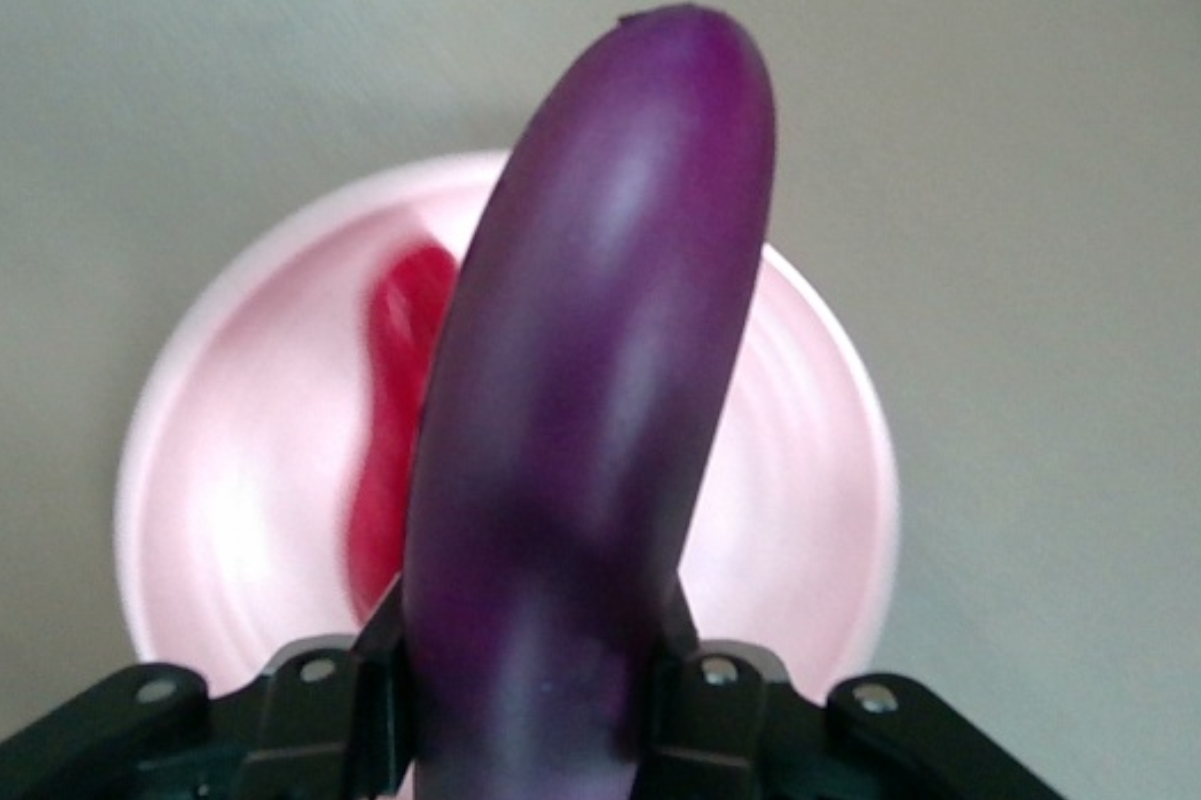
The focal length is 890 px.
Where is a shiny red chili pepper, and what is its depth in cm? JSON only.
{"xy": [409, 299], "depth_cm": 23.1}
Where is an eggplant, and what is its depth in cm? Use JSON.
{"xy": [597, 317], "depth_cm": 9.5}
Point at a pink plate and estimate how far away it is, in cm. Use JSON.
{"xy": [246, 443], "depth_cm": 23.1}
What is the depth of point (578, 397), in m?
0.097
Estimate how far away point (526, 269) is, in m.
0.097
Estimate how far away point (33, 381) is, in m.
0.230
